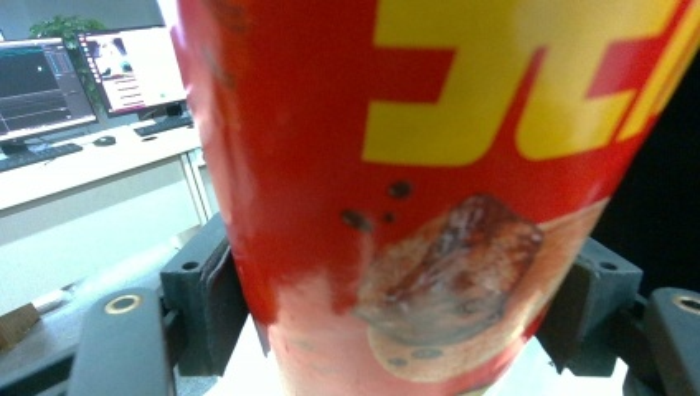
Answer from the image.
Say the depth of the point at (x=30, y=220). (Unit: feet) Roughly is fine.
=> 4ft
how far between the point at (x=25, y=327) and the crisp can at (x=413, y=190)
(Unit: feet) Roughly is fine.
=> 7ft
I want to know how far the point at (x=63, y=266) is from the point at (x=172, y=98). (Unit: feet) Roughly is fine.
=> 3ft
Taking the crisp can at (x=413, y=190) as the closer one, how much farther is the point at (x=172, y=98) (feet)? Roughly is fine.
=> 6ft
If I'm looking through this camera, how far away is the point at (x=25, y=327) (feet)? Roughly is fine.
=> 5ft
